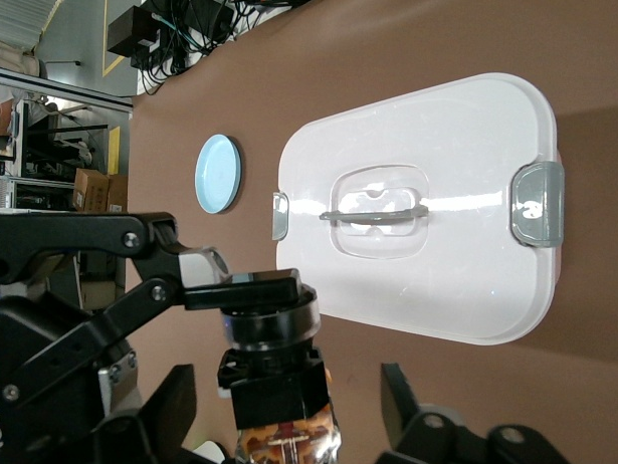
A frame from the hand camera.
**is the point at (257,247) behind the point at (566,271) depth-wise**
Yes.

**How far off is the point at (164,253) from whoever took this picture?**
11.9 centimetres.

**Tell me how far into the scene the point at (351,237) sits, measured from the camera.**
43.6 centimetres.

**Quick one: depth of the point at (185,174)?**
105.3 centimetres.

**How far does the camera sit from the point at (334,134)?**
45.9 centimetres.

